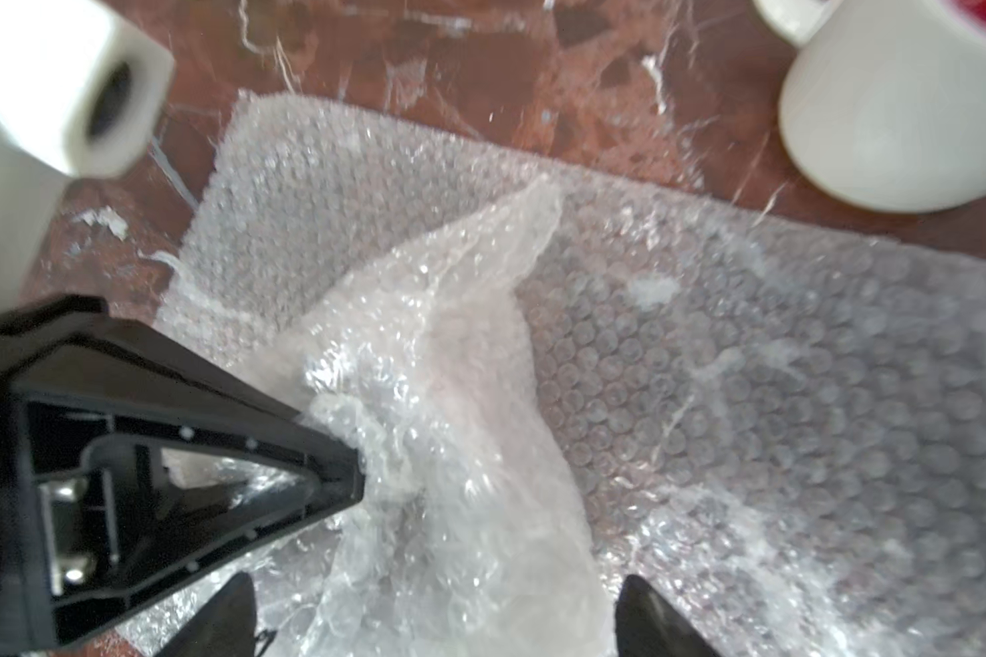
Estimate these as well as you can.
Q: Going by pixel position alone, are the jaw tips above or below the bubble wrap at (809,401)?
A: below
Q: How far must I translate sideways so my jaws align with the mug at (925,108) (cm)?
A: right by 13.9 cm
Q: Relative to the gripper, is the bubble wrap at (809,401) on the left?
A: no
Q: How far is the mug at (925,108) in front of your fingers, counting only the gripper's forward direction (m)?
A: 0.079 m
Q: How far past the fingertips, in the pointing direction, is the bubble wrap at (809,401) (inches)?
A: 3.3 in
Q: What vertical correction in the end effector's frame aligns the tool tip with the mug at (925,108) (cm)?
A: up by 8.5 cm
